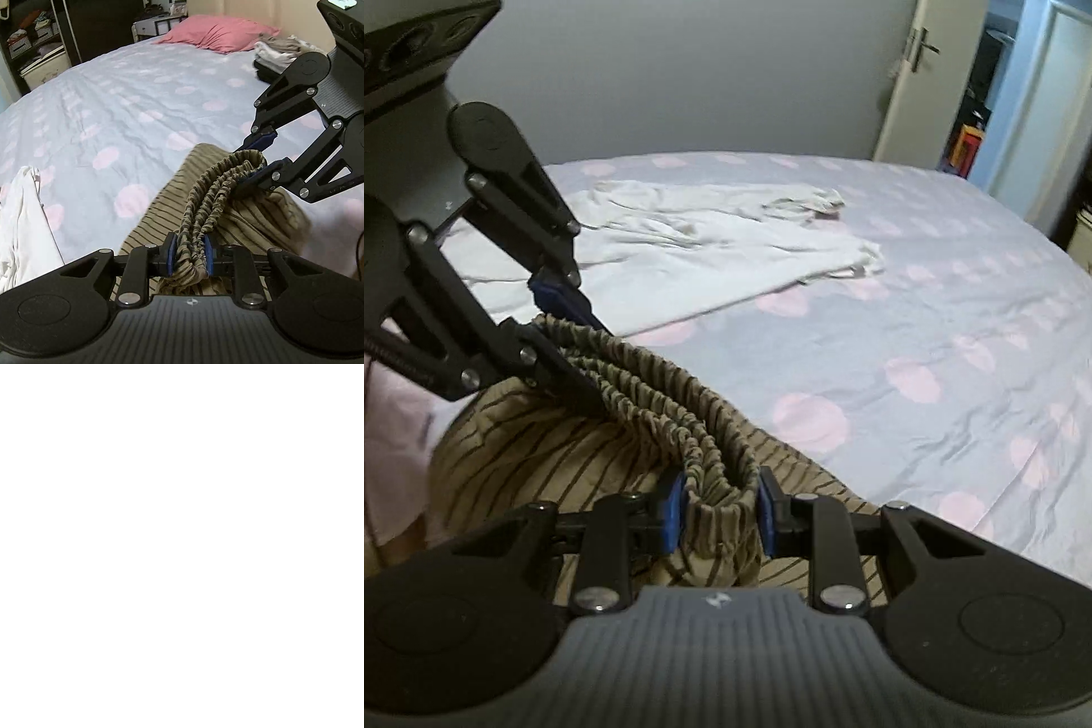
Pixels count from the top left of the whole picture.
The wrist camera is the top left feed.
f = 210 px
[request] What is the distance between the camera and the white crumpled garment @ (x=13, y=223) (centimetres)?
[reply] 33.3 cm.
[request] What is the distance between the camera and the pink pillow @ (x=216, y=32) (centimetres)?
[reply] 90.8 cm.
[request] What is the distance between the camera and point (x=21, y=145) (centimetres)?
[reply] 59.0 cm.
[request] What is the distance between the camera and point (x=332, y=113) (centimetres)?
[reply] 10.5 cm.
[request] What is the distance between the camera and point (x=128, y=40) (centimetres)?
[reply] 198.4 cm.
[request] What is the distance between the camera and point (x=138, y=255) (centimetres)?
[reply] 9.3 cm.
